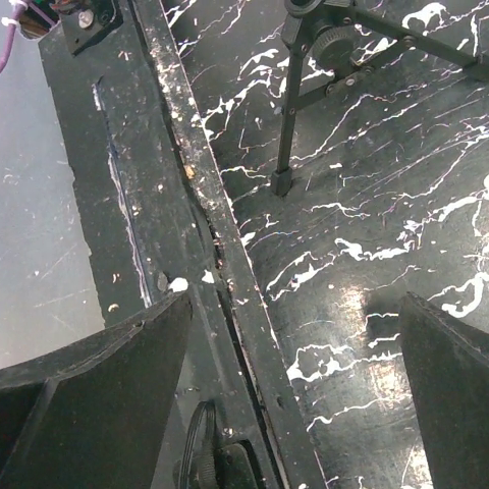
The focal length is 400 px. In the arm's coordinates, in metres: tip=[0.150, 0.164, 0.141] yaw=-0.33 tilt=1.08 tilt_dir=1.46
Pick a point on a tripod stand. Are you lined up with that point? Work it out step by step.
Tripod stand: at (318, 25)
Going straight down, the gripper lands at: (367, 308)
Error right in the picture ≈ -0.001 m
Error up in the picture ≈ 0.143 m
Picture right, in the arm's axes = (cos(yaw), sin(yaw)) = (cos(-0.33), sin(-0.33)) = (0.946, -0.324)
Picture up, in the arm's axes = (-sin(yaw), cos(yaw)) = (0.324, 0.946)
Move = error right × picture right + error up × picture up = -0.001 × (0.946, -0.324) + 0.143 × (0.324, 0.946) = (0.045, 0.136) m
Goal = tip + move = (0.150, 0.164) + (0.045, 0.136) = (0.195, 0.300) m
Length of the move = √(0.045² + 0.136²) = 0.143 m
Lined up (within 0.02 m)? 0.143 ≥ 0.02, so no
